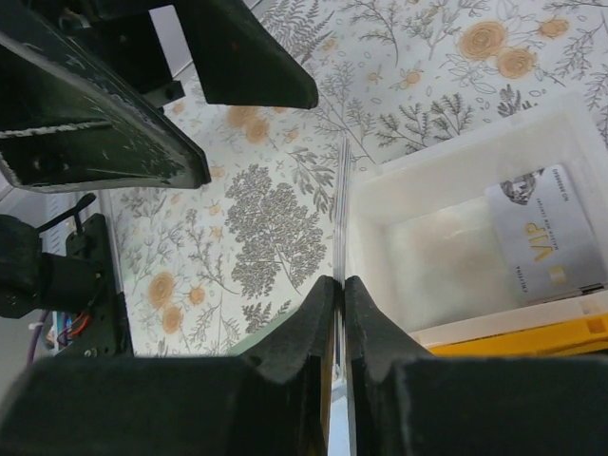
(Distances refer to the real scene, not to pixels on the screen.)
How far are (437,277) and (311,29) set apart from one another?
1.049 ft

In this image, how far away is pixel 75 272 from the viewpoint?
0.481 metres

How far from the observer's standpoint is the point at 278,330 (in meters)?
0.094

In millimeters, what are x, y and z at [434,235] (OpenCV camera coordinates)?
(102, 6, 313)

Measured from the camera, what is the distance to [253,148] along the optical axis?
0.453 meters

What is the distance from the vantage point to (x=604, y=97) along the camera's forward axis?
27.7 cm

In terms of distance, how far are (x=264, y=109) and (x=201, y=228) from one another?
14.7cm

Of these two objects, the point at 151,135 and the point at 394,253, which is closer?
the point at 151,135

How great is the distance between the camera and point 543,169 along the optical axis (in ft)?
0.896

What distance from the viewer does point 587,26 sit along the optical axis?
0.979 ft

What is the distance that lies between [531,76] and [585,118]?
12.3 centimetres

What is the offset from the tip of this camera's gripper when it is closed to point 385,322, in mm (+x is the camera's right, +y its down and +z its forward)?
(6, 2, -53)

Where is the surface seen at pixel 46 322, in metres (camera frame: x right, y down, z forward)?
(-0.329, 0.122, 0.554)

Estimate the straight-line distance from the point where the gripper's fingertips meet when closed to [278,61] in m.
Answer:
0.107

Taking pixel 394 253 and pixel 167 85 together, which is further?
pixel 394 253

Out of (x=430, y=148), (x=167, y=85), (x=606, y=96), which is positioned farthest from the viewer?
(x=606, y=96)

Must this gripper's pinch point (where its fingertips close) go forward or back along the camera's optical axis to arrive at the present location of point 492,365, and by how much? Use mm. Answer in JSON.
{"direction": "back", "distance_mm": 116}

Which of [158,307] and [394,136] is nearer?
[394,136]

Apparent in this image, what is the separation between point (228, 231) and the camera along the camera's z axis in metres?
0.435

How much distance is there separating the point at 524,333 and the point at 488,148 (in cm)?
11.3

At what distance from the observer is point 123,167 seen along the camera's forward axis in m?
0.157

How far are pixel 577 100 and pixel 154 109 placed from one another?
0.705 ft

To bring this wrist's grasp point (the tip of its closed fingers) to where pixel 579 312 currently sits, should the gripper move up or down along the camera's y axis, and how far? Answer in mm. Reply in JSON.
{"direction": "down", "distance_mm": 21}

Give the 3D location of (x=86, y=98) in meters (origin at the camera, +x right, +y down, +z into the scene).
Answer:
(-0.072, -0.044, 0.145)

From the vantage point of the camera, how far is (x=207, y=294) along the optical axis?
1.390ft

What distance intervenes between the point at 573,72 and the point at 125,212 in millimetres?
505

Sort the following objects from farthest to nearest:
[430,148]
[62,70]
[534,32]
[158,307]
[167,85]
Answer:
[158,307] → [534,32] → [430,148] → [167,85] → [62,70]
